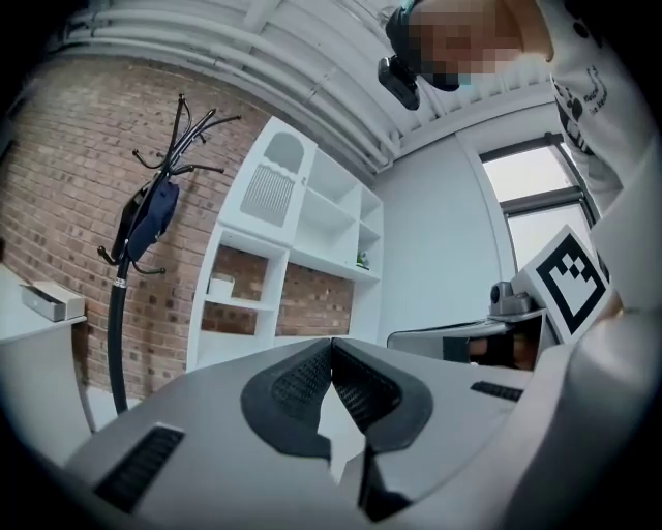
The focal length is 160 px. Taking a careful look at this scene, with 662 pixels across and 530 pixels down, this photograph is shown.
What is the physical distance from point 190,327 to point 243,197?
1.599 ft

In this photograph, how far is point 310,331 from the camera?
3.314 feet

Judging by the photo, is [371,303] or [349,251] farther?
[371,303]

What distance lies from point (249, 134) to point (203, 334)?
1269 mm

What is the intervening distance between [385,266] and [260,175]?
1.236m

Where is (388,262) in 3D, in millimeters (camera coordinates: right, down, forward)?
(540, 8, 1408)

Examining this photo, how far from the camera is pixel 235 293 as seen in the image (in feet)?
2.427

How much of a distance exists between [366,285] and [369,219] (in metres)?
0.541

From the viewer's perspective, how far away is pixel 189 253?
623 millimetres

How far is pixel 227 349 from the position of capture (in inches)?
22.29

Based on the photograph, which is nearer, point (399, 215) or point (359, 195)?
point (359, 195)

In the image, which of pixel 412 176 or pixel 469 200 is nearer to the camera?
pixel 469 200

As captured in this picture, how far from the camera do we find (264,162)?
1.933 ft

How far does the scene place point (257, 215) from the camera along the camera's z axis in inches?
21.88

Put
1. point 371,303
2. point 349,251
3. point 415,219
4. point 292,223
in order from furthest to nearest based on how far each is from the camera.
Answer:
1. point 415,219
2. point 371,303
3. point 349,251
4. point 292,223

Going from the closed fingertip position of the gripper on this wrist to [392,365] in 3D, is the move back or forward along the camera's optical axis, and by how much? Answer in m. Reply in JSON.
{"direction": "back", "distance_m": 0.050}

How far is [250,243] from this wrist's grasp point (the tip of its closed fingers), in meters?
0.611

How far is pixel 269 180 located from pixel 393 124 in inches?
69.64

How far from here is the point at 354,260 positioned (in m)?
0.930

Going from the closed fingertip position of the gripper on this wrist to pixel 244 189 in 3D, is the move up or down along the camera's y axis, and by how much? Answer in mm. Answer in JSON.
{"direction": "up", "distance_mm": 327}

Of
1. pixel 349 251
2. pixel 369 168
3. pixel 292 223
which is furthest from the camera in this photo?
pixel 369 168

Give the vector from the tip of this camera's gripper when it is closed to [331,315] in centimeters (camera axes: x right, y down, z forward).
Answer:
(0.2, 35.1, 103.7)

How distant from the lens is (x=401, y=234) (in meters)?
1.379

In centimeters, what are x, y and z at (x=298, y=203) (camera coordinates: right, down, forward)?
(-14.4, -26.4, 68.2)

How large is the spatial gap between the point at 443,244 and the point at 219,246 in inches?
59.06

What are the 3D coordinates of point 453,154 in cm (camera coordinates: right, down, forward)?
(119.5, -103.6, 111.4)

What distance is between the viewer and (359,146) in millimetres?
1389
